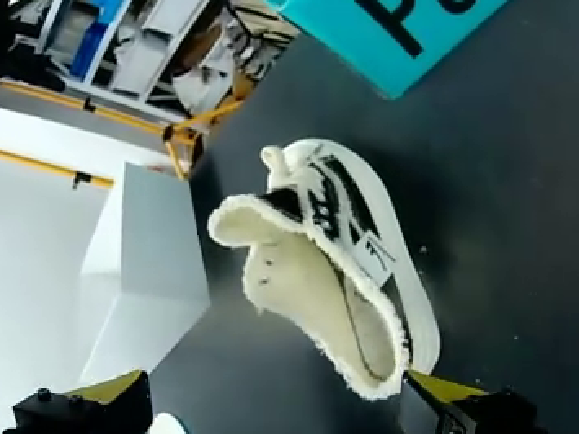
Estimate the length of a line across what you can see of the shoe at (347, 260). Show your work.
Actual size ≈ 12.6 cm
Edges: (263, 310), (400, 230)
Size in the image = √((400 − 263)² + (310 − 230)²) = 159 px
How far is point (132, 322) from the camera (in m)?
0.480
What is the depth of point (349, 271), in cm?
22.2
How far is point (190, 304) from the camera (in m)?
0.487
